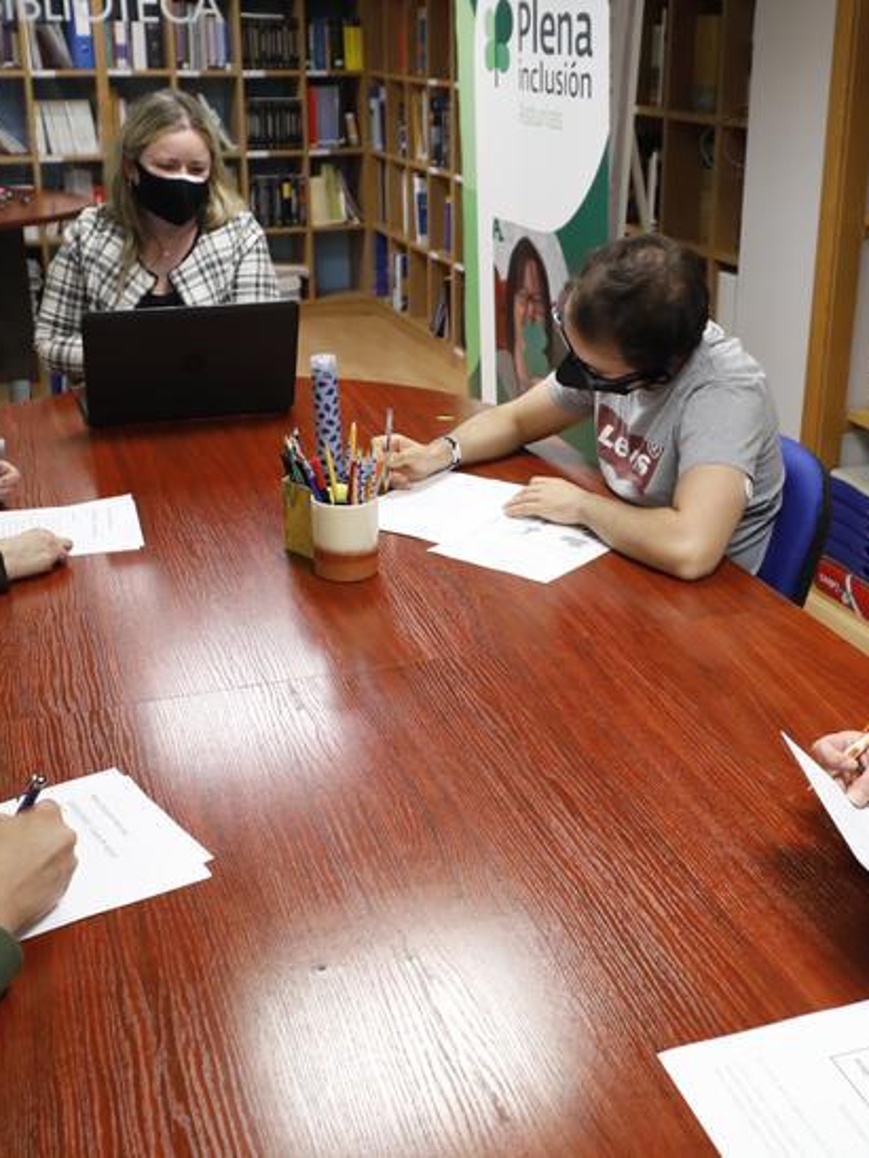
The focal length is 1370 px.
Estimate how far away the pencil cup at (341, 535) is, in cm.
182.1
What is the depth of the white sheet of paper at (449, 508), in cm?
216.6
